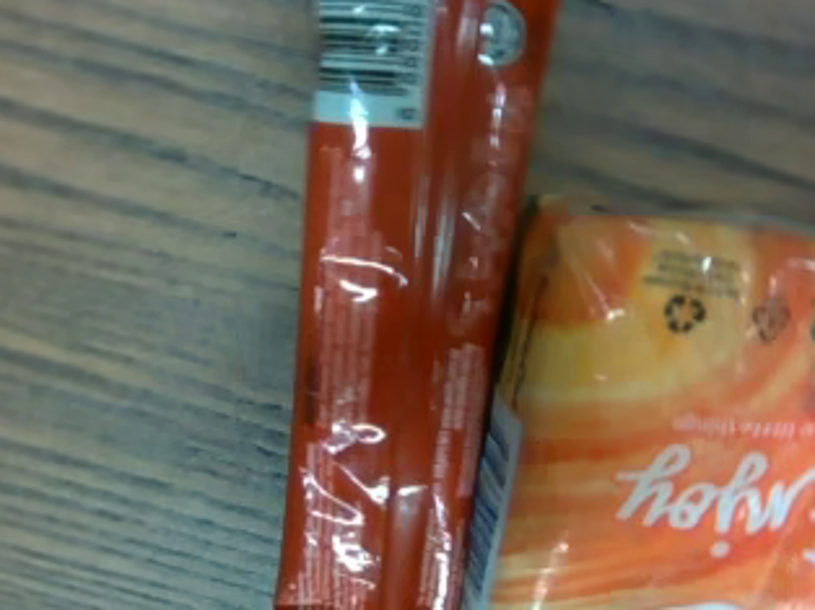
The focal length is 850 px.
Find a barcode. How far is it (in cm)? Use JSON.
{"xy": [380, 32], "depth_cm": 9.2}
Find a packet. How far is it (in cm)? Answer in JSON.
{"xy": [743, 377], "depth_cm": 9.7}
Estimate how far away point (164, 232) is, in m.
0.126
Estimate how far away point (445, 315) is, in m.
0.100
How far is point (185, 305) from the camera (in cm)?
13.0
